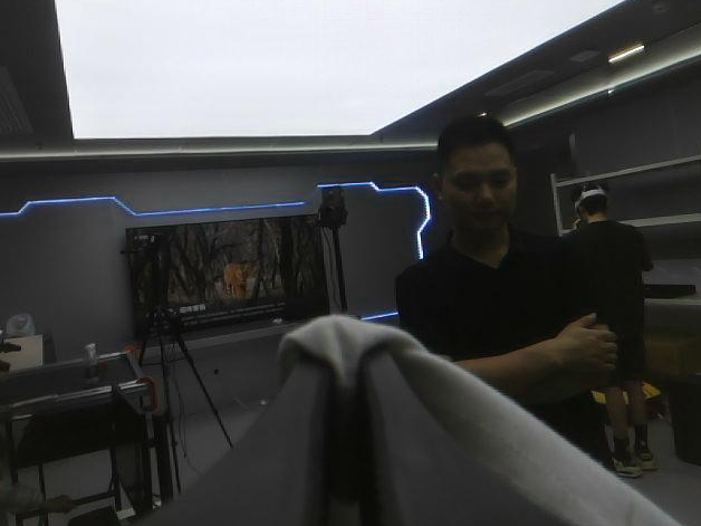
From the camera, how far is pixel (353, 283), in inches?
156.4 in
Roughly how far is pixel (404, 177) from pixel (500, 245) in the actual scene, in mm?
3229 mm
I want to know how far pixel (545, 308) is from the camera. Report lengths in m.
1.007 m
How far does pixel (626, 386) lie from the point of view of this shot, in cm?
266.7 cm
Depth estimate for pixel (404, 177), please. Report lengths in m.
4.194 m
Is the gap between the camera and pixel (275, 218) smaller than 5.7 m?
yes
